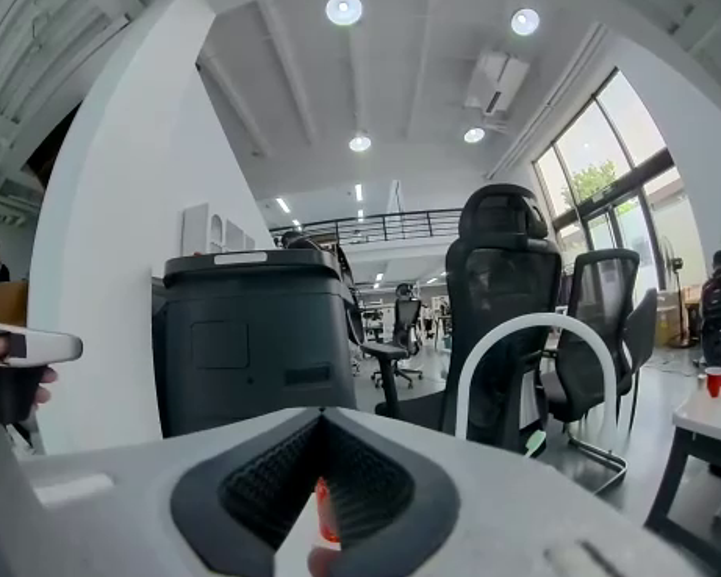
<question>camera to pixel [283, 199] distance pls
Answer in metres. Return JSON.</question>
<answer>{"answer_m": 6.05}</answer>
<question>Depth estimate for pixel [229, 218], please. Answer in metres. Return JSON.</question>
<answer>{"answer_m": 2.18}</answer>
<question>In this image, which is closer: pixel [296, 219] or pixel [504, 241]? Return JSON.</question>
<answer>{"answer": "pixel [504, 241]"}</answer>
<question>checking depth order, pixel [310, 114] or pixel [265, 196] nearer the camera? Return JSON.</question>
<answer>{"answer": "pixel [310, 114]"}</answer>
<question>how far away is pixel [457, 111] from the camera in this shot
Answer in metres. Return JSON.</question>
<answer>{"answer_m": 4.48}</answer>
